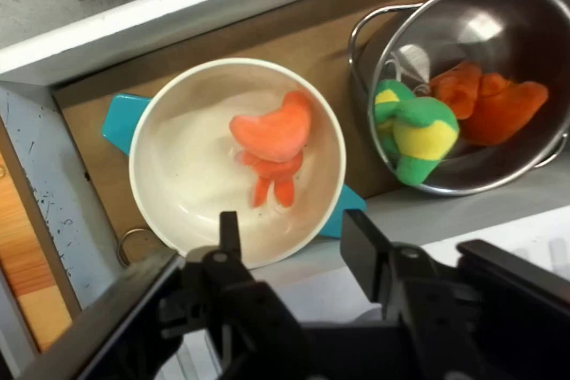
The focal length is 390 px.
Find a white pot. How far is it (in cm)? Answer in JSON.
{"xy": [188, 178], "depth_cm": 27.5}
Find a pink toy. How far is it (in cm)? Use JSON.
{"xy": [275, 134], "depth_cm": 23.5}
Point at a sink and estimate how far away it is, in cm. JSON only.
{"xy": [54, 178], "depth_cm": 24.4}
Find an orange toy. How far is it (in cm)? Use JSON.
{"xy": [500, 118], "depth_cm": 24.2}
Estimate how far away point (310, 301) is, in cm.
21.0
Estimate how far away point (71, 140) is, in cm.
28.5
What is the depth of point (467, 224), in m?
0.21
